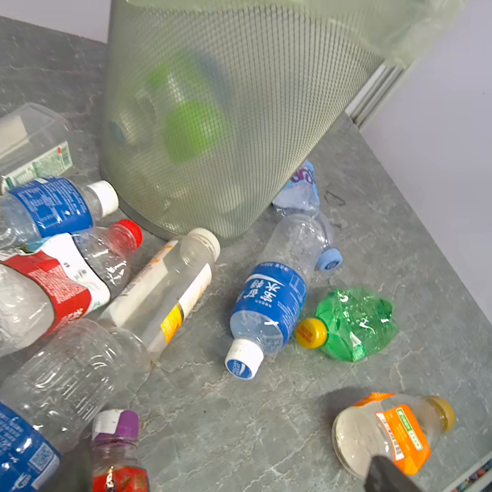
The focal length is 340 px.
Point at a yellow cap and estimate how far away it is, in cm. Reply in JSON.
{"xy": [312, 329], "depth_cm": 35.0}
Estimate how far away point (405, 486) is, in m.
0.08
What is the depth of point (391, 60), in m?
0.25
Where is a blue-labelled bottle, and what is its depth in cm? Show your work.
Position in the image: (272, 296)
Opposite edges: (244, 285), (302, 306)
Span in the image = √((302 − 244)² + (306 − 285)²) = 62 px
True span ≈ 6.2 cm
Distance = focal length × true span ÷ span in the image = 340 × 6.2 ÷ 62 = 34.0 cm
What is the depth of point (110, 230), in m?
0.31
